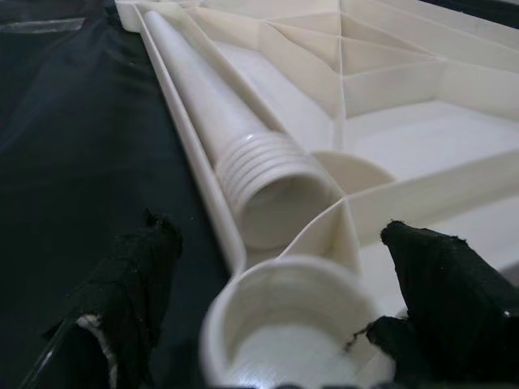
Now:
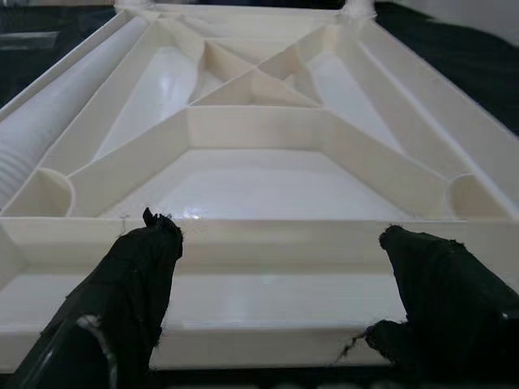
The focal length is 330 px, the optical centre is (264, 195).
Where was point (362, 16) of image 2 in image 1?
out of view
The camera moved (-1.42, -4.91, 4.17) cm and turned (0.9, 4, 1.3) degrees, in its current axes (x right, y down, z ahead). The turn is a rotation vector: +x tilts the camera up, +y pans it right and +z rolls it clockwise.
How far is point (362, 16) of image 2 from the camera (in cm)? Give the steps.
Match in image 1: out of view, so can't triangulate
Estimated depth ≈ 41.5 cm
